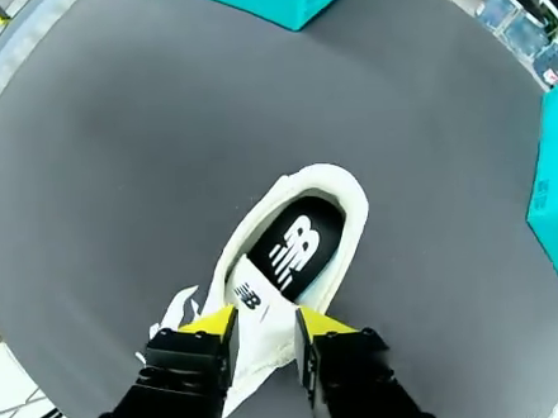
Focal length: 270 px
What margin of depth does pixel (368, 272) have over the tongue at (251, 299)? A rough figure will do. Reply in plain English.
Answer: Around 106 mm, I think.
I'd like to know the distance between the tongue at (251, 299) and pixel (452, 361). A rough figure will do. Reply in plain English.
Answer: The distance is about 288 mm.
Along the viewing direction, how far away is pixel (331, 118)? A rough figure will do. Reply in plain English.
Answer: It's roughly 269 mm from the lens.
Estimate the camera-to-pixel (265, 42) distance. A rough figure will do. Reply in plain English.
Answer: Roughly 280 mm from the viewpoint.
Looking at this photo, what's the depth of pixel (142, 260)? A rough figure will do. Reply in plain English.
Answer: Roughly 246 mm from the viewpoint.
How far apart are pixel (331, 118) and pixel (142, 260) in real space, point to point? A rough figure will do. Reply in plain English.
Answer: ~248 mm
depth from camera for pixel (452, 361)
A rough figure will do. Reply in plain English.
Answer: It's about 240 mm away.
